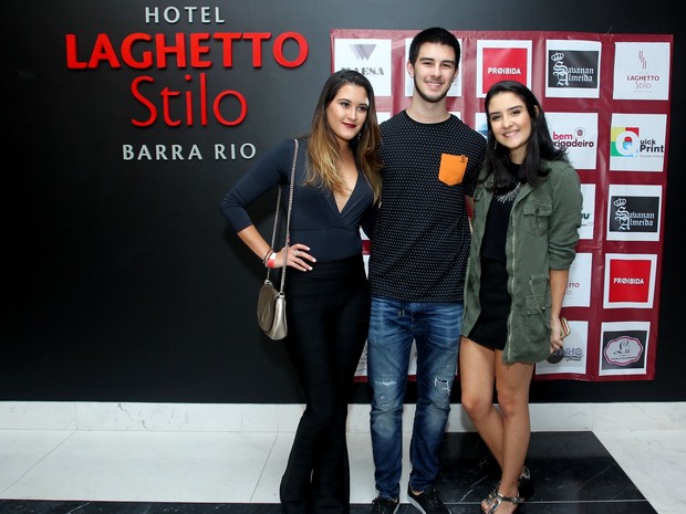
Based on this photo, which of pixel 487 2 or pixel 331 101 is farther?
pixel 487 2

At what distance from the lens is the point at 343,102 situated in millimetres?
2027

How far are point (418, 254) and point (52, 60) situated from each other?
2.14m

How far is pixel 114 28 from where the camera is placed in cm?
280

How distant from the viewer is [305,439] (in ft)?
6.86

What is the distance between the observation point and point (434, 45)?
6.86ft

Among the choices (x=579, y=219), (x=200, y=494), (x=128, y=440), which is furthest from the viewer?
(x=128, y=440)

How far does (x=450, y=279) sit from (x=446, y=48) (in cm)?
87

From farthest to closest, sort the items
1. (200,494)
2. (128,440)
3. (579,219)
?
1. (128,440)
2. (200,494)
3. (579,219)

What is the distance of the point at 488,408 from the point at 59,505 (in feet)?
6.12

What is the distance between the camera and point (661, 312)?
120 inches

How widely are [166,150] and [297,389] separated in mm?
1445

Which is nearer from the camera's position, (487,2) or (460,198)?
(460,198)

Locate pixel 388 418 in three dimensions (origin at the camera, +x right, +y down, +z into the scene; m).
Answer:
(0.19, 0.65, 2.26)

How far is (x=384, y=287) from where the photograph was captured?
2.19 meters

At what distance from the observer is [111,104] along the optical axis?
287 cm

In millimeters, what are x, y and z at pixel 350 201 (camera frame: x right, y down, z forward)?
(27, -206, 2088)

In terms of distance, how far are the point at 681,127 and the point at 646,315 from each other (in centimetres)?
100

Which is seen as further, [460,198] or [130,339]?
[130,339]

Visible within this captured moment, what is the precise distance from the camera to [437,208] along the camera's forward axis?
6.98 ft

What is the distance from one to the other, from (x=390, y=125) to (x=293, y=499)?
4.93 feet

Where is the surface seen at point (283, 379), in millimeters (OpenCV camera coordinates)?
(-322, 669, 3049)

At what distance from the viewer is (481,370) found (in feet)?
7.22
